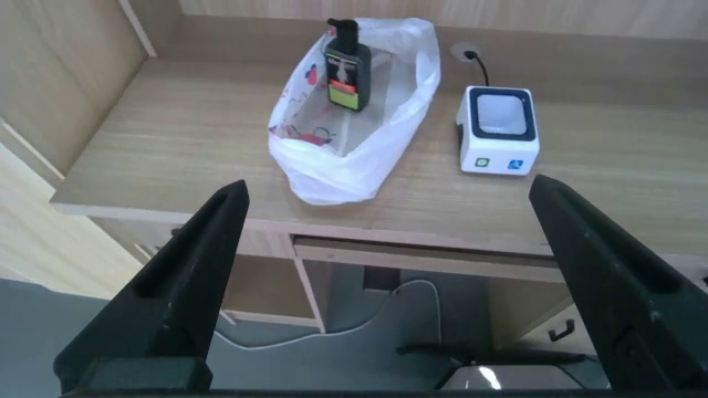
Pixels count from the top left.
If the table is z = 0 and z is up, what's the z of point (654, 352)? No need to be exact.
0.34m
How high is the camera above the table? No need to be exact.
0.42m
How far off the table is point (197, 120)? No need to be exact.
0.00m
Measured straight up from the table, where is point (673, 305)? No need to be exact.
0.34m
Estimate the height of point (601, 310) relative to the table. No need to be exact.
0.32m
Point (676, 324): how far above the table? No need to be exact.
0.34m
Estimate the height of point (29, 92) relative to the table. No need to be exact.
0.09m
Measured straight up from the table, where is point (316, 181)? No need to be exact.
0.06m
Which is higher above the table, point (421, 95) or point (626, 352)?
point (626, 352)
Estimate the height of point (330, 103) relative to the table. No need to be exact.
0.00m
